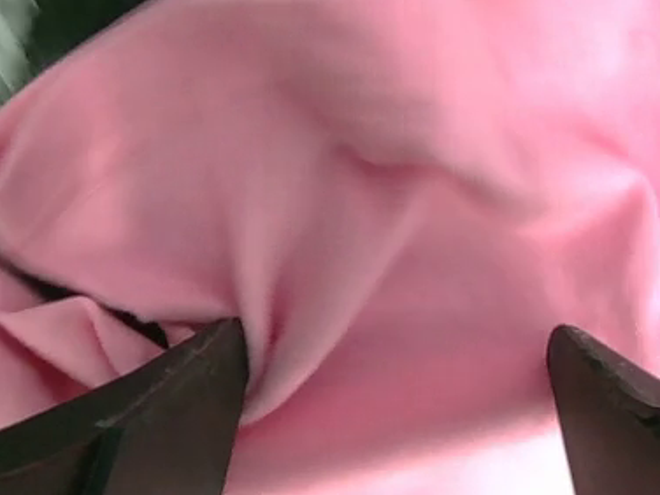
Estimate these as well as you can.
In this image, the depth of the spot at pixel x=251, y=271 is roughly 0.14 m.
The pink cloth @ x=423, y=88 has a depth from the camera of 0.13 m.
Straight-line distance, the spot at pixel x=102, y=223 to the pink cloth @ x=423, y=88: 0.07 m.
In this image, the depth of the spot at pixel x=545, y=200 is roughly 0.14 m.
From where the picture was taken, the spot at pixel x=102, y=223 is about 0.13 m away.
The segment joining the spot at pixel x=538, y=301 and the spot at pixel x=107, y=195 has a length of 0.09 m.
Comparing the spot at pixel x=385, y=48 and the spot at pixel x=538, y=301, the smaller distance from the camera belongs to the spot at pixel x=385, y=48.
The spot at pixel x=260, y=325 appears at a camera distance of 0.15 m.
